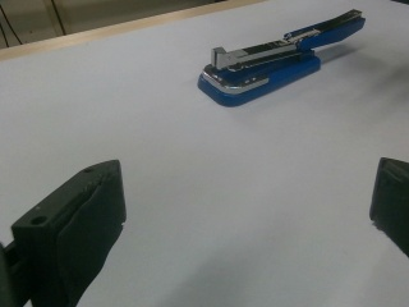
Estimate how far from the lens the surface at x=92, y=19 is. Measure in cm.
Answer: 136.8 cm.
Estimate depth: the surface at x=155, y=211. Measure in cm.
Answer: 17.1 cm.
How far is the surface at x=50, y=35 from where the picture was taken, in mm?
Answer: 1288 mm.
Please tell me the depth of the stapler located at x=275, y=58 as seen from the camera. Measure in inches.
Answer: 10.5 in.
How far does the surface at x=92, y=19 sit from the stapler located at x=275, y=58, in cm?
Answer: 137.4 cm.
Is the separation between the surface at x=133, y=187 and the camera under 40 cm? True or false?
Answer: True.
